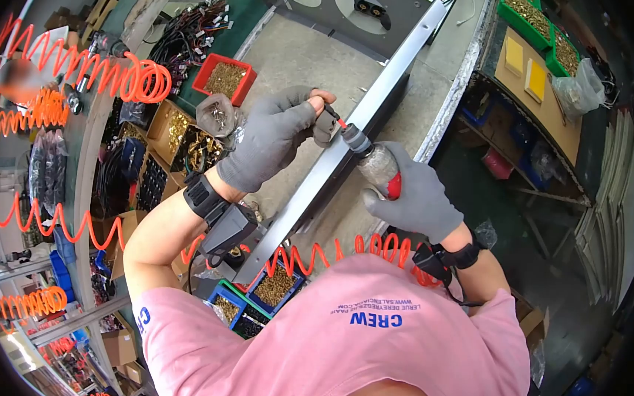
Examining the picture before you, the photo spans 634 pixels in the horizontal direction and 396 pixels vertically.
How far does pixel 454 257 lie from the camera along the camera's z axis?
255mm

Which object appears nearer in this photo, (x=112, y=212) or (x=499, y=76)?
(x=499, y=76)

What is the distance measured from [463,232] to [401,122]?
0.374 m

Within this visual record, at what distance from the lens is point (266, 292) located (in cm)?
60.2

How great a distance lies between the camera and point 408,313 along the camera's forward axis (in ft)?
0.757

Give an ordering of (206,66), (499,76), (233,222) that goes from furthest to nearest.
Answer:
(206,66), (499,76), (233,222)

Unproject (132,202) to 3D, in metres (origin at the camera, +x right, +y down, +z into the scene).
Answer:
(-0.703, 0.028, 0.656)

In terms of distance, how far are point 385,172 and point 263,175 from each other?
5.23 inches

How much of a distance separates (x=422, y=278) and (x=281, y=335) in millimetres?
254

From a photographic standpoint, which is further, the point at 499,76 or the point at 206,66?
the point at 206,66

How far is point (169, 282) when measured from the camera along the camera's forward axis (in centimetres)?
22.3

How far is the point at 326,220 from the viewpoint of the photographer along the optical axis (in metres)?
0.598

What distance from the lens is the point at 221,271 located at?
31.1 cm

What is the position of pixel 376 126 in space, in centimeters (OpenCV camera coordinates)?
(14.8, -17.7, 53.3)

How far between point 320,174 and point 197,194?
14.2cm

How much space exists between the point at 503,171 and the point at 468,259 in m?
1.164

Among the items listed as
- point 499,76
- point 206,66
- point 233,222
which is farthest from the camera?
point 206,66

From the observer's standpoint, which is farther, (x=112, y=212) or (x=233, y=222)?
(x=112, y=212)

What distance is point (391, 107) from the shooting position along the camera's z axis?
523mm

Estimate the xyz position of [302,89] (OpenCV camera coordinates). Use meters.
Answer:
(-0.015, -0.114, 0.219)

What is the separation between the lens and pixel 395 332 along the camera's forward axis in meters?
0.204

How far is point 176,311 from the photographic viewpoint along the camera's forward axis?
0.180 meters

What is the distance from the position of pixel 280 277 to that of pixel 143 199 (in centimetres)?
58.2
